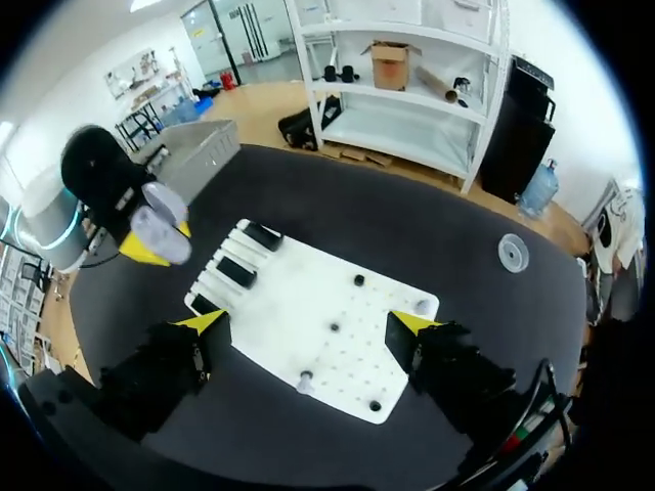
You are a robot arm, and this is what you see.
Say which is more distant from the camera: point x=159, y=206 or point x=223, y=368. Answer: Point x=223, y=368
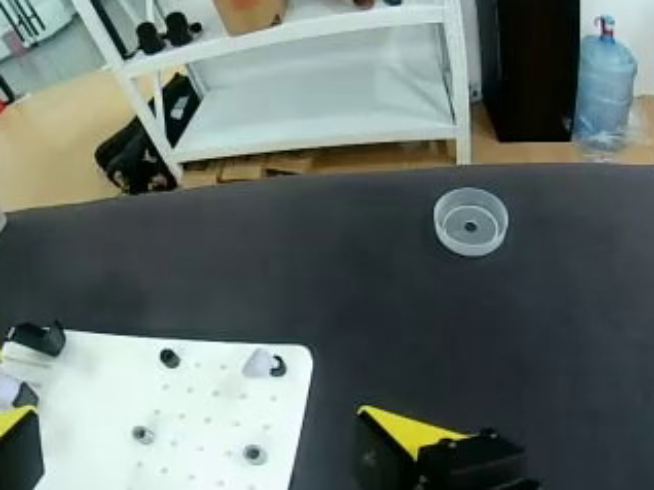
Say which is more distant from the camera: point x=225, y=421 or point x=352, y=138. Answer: Point x=352, y=138
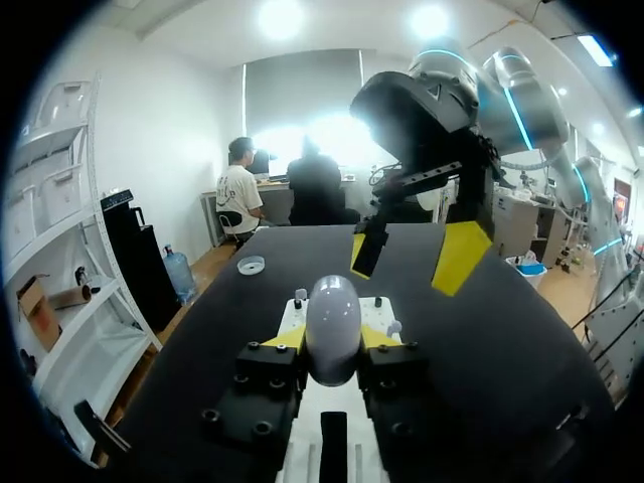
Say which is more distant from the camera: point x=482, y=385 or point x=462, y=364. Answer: Point x=462, y=364
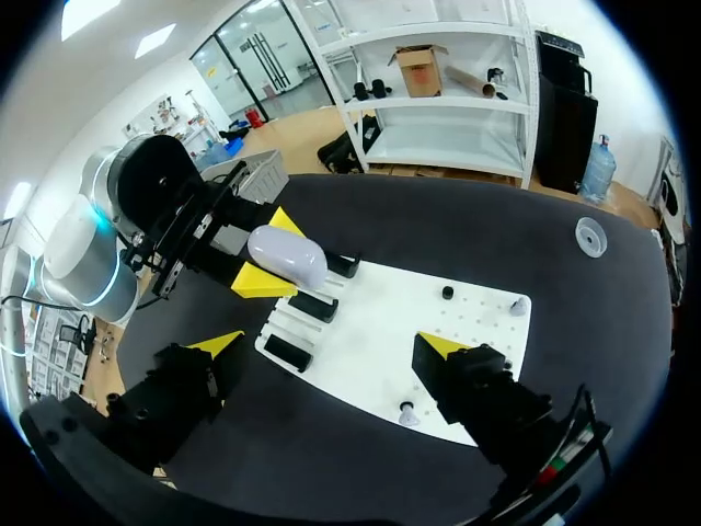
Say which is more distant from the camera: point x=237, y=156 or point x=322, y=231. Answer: Point x=237, y=156
